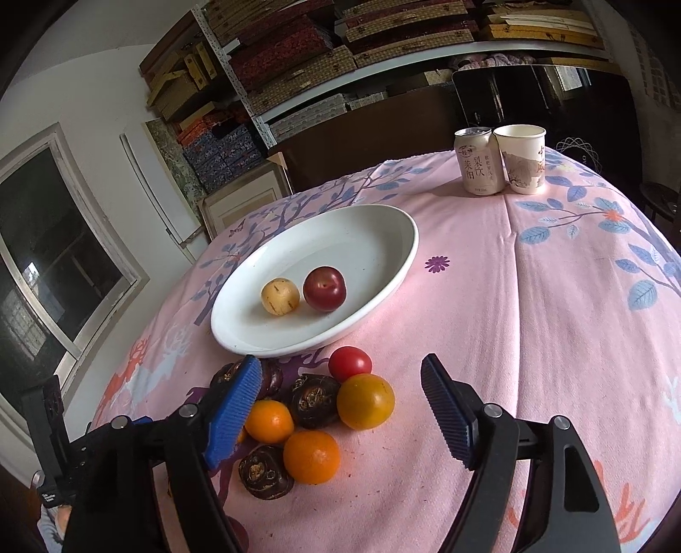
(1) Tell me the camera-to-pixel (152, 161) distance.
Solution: Approximately 110 cm
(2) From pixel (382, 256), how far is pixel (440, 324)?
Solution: Approximately 12 cm
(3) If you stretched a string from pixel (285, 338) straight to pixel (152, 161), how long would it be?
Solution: Approximately 158 cm
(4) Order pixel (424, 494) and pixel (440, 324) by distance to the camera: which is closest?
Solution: Pixel (424, 494)
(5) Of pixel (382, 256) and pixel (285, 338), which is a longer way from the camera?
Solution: Pixel (382, 256)
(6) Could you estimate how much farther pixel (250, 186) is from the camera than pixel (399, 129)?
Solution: Approximately 29 cm
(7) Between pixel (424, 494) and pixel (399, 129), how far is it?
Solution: Approximately 118 cm
